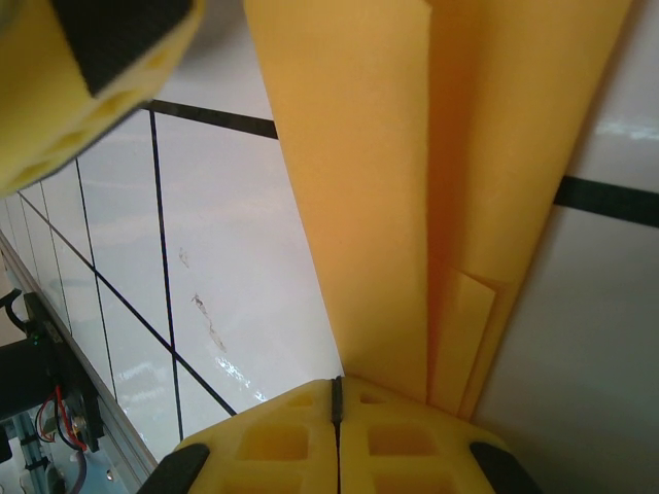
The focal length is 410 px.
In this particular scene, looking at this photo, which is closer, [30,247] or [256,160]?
[256,160]

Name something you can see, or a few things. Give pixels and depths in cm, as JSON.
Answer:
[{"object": "creased paper", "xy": [412, 185], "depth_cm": 6.4}]

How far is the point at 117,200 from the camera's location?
180mm

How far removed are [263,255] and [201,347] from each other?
0.063 m

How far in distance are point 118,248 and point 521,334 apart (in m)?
0.186

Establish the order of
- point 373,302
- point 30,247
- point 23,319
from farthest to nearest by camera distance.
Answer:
point 23,319 > point 30,247 > point 373,302

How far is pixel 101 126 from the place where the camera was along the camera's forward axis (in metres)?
0.072

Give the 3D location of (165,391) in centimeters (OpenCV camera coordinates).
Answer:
(-7.9, 6.8, 19.5)

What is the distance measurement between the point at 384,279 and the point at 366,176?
0.062 ft

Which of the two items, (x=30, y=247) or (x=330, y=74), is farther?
(x=30, y=247)

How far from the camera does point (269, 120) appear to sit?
0.094 metres

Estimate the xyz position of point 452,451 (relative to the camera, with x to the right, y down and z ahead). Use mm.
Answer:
(19, 30, 61)

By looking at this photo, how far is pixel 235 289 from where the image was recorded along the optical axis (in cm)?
12.3

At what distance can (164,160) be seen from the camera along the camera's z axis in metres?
0.138

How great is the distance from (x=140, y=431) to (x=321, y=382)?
217 mm

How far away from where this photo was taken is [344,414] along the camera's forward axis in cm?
7.2

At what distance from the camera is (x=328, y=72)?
2.61 inches

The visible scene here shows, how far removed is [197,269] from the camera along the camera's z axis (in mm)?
139
